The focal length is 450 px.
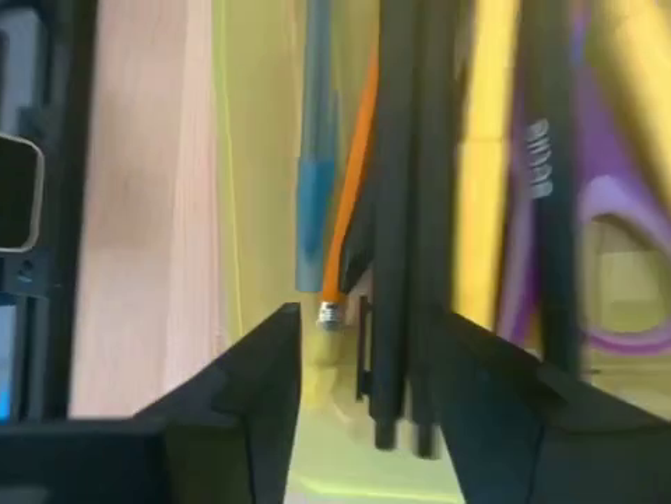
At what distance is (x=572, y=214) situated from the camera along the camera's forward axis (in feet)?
0.354

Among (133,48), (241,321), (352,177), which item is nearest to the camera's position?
(352,177)

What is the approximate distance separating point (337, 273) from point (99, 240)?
4.15 inches

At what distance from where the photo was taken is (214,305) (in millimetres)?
159

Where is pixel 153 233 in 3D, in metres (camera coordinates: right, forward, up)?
(-0.069, 0.169, 0.007)

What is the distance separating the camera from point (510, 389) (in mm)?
66

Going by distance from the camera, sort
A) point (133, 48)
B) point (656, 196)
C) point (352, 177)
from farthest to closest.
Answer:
point (133, 48) → point (352, 177) → point (656, 196)

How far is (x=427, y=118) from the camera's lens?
0.392ft

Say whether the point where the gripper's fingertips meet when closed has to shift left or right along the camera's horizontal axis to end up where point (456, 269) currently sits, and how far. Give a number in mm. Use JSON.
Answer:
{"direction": "right", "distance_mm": 23}

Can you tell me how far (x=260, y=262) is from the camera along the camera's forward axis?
150 millimetres

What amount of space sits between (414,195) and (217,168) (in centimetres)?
7.5

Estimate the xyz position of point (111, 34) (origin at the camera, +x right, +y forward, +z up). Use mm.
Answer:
(-92, 180, 89)

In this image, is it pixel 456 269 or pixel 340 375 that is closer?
pixel 456 269

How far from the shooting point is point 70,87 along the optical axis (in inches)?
7.12

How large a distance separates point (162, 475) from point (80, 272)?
171 mm

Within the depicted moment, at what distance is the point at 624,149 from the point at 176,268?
14.2 centimetres

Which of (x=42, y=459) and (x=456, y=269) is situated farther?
(x=456, y=269)

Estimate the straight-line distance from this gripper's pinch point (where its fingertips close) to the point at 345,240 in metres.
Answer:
0.030

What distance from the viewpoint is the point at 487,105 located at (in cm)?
11.2

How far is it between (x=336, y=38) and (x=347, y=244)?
0.217ft

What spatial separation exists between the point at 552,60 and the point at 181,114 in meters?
0.125

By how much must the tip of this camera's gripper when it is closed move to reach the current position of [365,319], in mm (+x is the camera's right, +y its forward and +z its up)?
(2, 22, -1)

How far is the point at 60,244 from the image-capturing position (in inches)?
7.02

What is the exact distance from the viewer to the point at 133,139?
174mm

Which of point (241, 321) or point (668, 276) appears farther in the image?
point (241, 321)

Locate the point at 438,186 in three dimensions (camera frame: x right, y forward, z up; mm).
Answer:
(26, 117, 17)

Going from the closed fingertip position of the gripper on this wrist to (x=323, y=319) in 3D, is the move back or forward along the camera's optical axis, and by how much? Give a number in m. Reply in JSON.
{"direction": "forward", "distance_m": 0.026}
